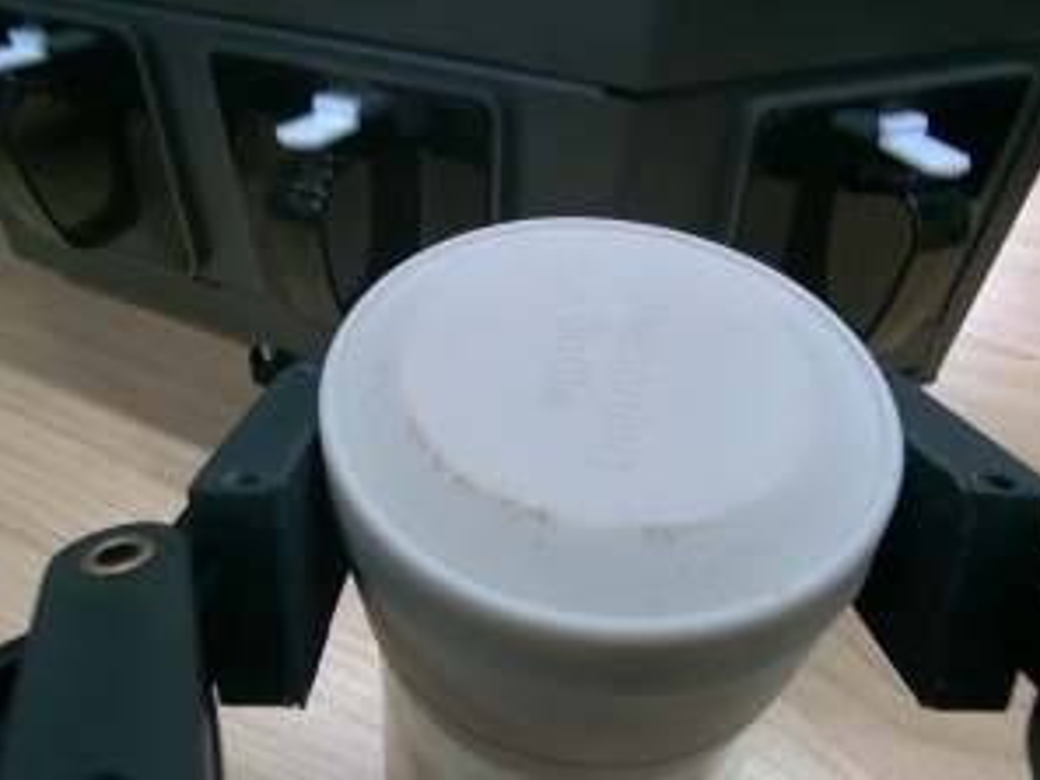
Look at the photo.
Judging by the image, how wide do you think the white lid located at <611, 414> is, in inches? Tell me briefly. The breadth of the white lid located at <611, 414> is about 2.2 inches.
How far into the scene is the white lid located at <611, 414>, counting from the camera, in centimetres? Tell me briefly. The white lid located at <611, 414> is at a depth of 7.3 centimetres.
